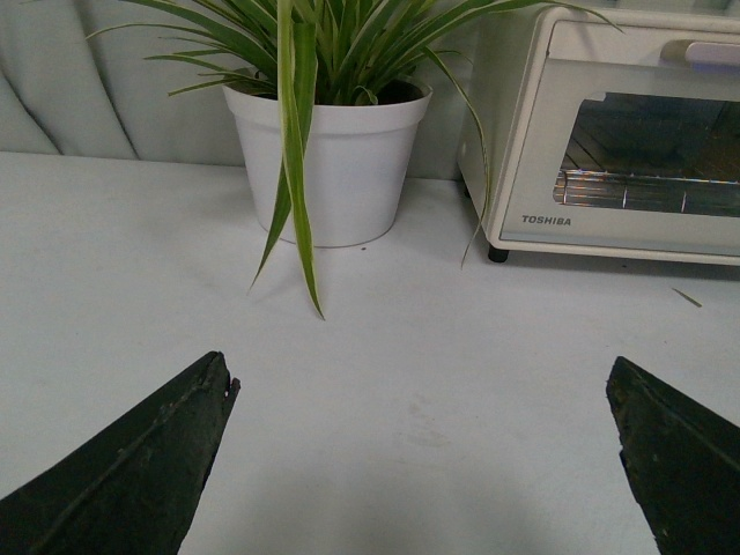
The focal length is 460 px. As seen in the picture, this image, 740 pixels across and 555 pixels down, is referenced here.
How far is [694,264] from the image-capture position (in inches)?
17.20

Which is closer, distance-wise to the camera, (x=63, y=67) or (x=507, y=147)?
(x=507, y=147)

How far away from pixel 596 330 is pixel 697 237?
0.409 ft

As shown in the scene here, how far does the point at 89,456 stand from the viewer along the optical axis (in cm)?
6.7

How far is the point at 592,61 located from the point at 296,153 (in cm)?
20.1

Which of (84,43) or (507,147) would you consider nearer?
(507,147)

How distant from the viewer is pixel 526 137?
33.0cm

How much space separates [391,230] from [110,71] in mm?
350

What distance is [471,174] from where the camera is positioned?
0.462m

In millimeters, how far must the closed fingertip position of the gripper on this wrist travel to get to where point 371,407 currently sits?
175

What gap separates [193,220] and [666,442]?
0.445m

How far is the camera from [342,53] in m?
0.357

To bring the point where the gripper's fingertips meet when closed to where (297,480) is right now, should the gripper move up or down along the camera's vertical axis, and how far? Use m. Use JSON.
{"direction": "down", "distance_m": 0.078}

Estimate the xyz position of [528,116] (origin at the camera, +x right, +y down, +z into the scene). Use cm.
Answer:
(11.2, -11.8, 32.2)

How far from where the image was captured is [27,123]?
21.06 inches

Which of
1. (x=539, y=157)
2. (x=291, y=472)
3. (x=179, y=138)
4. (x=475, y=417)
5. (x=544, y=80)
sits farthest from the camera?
(x=179, y=138)

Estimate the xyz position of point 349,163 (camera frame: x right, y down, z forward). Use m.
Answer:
(-0.015, -0.095, 0.364)

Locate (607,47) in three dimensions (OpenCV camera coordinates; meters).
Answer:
(0.152, -0.150, 0.291)

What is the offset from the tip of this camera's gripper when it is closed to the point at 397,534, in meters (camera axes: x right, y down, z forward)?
(0.002, 0.095, 0.106)

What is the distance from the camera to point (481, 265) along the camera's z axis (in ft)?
1.356

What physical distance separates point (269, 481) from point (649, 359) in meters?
0.265

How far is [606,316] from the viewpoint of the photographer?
359 mm

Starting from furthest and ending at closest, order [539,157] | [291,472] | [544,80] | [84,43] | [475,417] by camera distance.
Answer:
[84,43] → [539,157] → [544,80] → [475,417] → [291,472]

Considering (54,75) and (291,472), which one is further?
(54,75)

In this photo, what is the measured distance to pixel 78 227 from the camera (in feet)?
1.404

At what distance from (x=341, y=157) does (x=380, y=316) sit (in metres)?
0.126

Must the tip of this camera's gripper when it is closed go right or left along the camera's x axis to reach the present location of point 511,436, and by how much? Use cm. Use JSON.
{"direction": "right", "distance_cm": 6.9}
